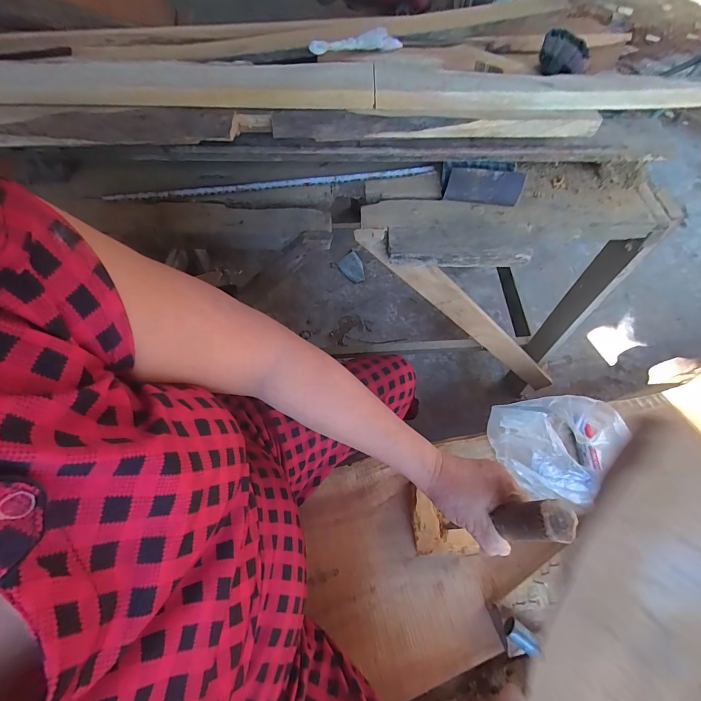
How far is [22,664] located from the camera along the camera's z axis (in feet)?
0.465

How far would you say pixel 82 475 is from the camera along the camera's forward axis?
0.145m

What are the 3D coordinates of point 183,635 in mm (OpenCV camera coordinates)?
(-88, 149, 186)

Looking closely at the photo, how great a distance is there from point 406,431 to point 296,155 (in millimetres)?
390

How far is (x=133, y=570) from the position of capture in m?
0.160

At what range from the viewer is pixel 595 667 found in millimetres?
165

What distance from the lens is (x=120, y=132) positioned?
17.11 inches

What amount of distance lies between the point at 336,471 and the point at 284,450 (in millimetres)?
154

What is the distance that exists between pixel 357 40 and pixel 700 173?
2.168 metres

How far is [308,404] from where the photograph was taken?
12.64 inches

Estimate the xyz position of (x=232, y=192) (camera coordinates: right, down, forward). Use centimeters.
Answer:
(-17.6, -23.7, 52.8)

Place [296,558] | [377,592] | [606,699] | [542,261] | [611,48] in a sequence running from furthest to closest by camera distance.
[542,261]
[611,48]
[377,592]
[296,558]
[606,699]

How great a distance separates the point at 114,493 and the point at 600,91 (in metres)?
0.590

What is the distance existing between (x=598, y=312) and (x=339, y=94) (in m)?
1.188

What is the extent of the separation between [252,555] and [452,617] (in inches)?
13.88

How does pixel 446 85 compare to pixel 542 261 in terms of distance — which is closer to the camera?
pixel 446 85

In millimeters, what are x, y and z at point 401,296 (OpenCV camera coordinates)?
(175, -189, 1228)

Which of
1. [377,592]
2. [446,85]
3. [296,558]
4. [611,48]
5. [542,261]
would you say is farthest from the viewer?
[542,261]

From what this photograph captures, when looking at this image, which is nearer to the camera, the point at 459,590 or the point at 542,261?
the point at 459,590

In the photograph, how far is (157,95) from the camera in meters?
0.424

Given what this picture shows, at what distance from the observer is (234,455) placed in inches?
9.14

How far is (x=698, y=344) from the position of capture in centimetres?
117.8

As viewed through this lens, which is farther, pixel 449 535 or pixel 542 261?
pixel 542 261
